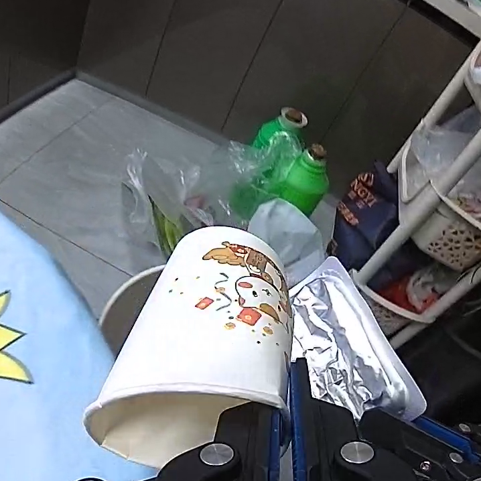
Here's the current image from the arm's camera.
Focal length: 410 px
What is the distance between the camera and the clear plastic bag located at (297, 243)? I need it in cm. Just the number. 88.9
